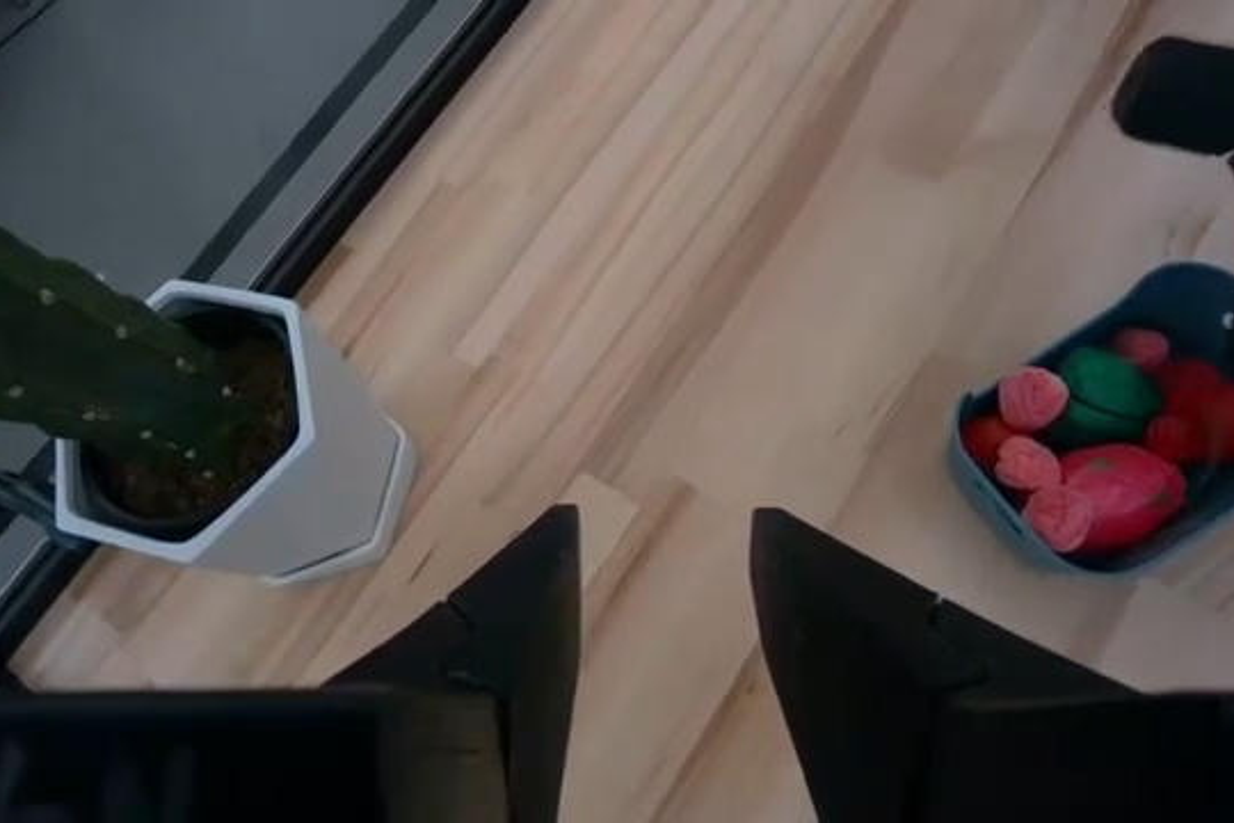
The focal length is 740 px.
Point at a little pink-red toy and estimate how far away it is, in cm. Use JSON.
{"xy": [1034, 392], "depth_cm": 35.6}
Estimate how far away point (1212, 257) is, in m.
0.411
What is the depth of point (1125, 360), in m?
0.366
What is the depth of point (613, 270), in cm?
48.1
